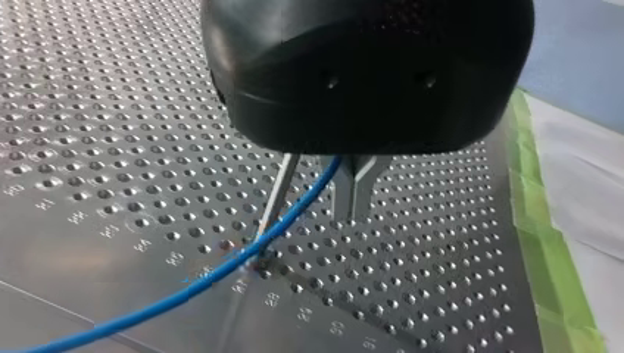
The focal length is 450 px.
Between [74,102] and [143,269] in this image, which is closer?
[143,269]

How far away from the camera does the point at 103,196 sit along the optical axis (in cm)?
27.5

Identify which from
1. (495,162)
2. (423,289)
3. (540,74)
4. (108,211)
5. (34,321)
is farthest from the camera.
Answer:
(540,74)

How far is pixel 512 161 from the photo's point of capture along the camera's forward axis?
51.1 centimetres

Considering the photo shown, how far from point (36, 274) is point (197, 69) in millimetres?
273

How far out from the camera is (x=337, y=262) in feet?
0.957

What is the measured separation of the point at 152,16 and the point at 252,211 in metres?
0.315

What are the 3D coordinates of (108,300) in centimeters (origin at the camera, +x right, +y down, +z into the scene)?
(-10.2, 5.4, 22.0)

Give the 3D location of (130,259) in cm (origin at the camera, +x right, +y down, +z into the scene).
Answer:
(-10.1, 3.7, 24.2)

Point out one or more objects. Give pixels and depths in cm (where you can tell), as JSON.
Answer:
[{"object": "blue cable", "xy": [217, 274]}, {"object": "thin upright post", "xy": [275, 202], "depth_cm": 24.3}]

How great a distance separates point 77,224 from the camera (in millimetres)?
250

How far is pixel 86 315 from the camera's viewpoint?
0.211 m

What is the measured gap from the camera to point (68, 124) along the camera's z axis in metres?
0.312

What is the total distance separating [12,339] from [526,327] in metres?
0.295

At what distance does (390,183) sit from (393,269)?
0.347 ft

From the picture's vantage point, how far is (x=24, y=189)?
256 millimetres

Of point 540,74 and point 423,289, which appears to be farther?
point 540,74

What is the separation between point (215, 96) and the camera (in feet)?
1.336
